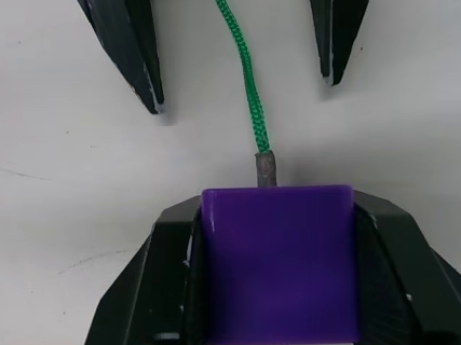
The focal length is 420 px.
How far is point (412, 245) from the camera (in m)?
0.07
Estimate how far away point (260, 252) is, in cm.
7.6
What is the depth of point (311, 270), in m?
0.08
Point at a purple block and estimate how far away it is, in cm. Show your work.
Location: (281, 242)
Opposite edges: (276, 187), (283, 344)
Size in pixels = √((283 - 276)² + (344 - 187)²) = 157 px
Physical size ≈ 2.8 cm
Depth = focal length · physical size / size in pixels = 420 · 2.8 / 157 = 7.5 cm
